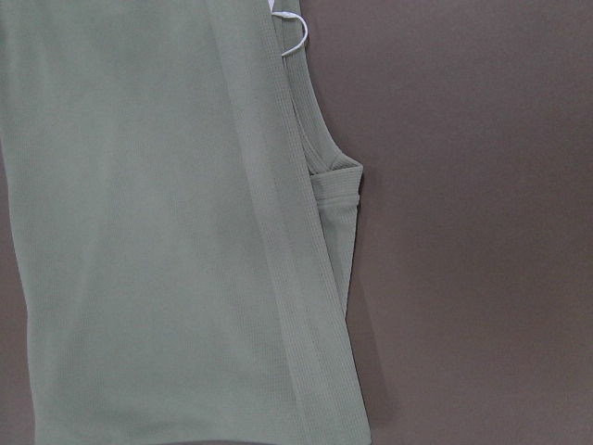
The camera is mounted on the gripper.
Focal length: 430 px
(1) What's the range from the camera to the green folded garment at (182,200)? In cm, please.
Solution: 34.4cm.
